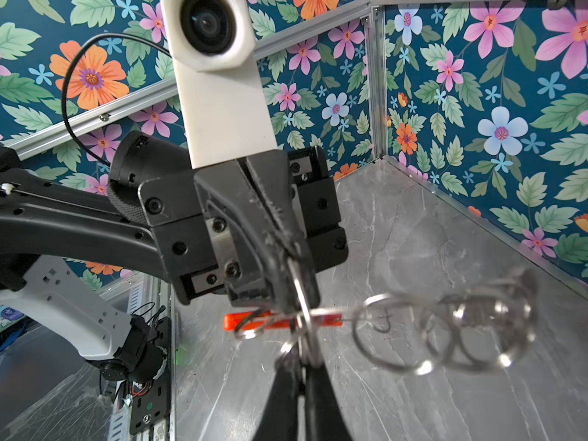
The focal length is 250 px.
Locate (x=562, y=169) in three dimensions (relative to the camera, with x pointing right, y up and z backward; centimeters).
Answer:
(43.1, 7.7, -38.5)

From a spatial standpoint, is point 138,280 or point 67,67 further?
point 138,280

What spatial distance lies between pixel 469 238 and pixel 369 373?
0.337 meters

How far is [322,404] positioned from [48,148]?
2.254 feet

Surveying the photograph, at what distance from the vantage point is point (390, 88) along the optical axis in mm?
674

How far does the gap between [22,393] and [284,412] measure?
85.3 cm

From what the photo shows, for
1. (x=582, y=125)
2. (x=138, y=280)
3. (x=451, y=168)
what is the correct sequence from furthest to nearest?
(x=138, y=280)
(x=451, y=168)
(x=582, y=125)

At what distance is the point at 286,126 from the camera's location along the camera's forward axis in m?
0.689

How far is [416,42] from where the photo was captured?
531 mm

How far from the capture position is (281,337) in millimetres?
502

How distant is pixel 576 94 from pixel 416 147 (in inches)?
13.81

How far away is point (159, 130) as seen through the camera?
1.922ft

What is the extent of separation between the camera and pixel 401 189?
0.674 m

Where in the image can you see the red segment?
(247, 321)

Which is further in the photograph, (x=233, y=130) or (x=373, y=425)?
(x=373, y=425)

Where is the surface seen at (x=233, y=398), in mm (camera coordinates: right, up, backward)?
(-108, -297, -454)

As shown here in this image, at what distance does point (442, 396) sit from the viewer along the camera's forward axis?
0.371m

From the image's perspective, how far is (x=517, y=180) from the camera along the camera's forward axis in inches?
18.05

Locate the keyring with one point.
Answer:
(304, 317)
